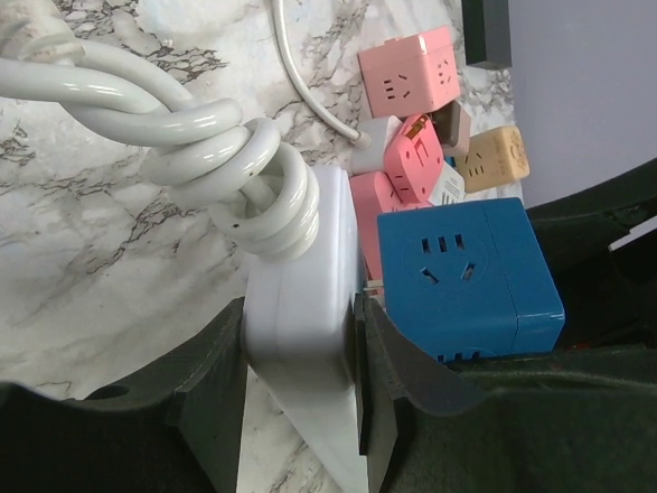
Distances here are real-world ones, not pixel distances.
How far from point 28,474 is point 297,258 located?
98 millimetres

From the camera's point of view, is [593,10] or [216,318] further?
[593,10]

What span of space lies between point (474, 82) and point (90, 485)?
1.991 feet

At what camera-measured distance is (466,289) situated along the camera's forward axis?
0.158 m

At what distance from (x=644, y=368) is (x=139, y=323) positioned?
221 mm

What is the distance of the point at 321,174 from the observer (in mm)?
155

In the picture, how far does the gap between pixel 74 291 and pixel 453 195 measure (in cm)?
35.5

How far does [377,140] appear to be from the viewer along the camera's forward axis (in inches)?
13.80

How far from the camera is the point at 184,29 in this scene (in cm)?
24.2

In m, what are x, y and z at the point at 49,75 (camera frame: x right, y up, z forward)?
(-0.052, 0.032, 0.082)

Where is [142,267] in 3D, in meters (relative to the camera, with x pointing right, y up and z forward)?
(-0.096, -0.011, 0.226)

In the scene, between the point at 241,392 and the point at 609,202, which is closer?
the point at 241,392

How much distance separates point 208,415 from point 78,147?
0.552ft

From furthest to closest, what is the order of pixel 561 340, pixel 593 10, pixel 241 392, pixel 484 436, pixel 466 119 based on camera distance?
pixel 593 10
pixel 466 119
pixel 561 340
pixel 241 392
pixel 484 436

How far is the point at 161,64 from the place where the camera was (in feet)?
0.762

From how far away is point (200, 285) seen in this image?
0.254 m

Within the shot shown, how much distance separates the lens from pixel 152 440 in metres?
0.056

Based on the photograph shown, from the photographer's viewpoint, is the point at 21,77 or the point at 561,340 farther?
the point at 561,340

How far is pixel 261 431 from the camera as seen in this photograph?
0.958ft

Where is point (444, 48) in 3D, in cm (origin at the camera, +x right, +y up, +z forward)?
(9.6, 16.2, 36.1)

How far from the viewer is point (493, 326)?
150 mm

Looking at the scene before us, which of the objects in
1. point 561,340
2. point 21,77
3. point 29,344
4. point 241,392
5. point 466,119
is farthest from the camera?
point 466,119

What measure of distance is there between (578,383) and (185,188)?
145 millimetres
